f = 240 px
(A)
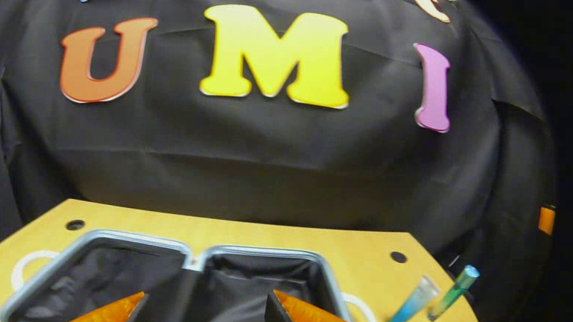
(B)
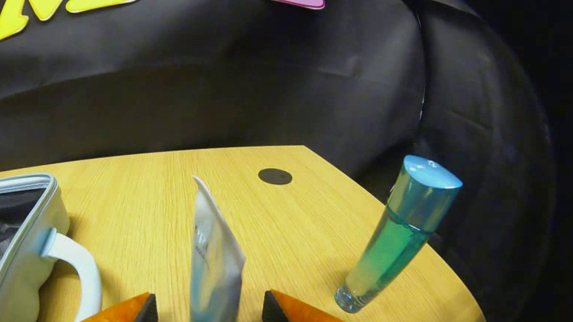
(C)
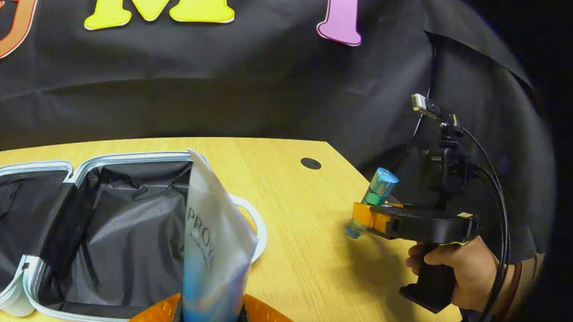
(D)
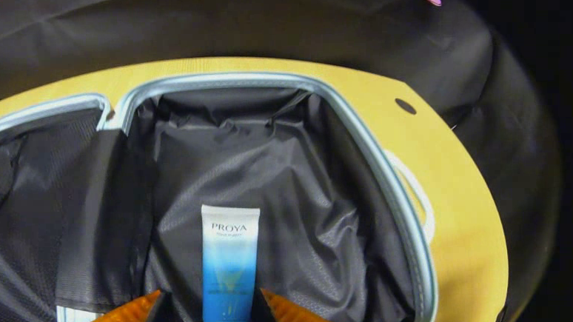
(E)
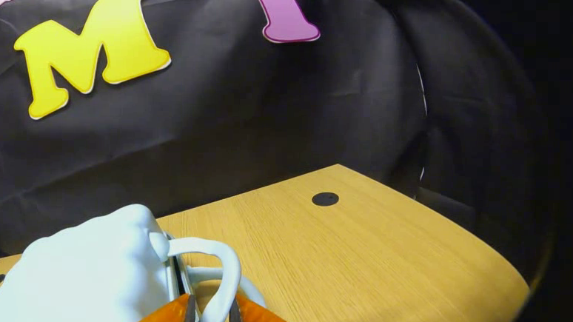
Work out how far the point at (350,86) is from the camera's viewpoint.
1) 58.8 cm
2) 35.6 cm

1

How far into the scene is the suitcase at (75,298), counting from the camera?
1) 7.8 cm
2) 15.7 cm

1

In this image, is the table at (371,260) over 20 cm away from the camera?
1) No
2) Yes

2

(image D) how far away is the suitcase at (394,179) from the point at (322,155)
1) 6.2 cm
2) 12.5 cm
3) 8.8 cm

3

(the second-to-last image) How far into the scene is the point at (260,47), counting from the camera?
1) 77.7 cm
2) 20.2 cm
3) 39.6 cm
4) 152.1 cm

3

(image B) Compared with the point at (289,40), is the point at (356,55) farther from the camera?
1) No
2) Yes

2

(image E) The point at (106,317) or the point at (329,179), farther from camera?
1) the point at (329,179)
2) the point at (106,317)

1

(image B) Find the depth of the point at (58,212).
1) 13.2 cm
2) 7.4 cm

1

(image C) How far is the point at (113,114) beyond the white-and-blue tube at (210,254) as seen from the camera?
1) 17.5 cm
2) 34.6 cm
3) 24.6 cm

2

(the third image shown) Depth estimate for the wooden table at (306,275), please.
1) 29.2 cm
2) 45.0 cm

1

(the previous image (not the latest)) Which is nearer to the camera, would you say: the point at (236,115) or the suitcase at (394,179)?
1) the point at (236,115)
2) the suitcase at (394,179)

2

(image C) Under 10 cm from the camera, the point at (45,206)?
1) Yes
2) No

2

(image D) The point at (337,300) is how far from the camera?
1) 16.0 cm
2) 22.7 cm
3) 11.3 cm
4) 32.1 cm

1

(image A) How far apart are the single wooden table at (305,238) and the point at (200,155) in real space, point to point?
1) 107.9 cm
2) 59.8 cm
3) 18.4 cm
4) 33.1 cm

4

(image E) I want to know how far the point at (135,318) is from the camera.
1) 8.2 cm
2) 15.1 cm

1

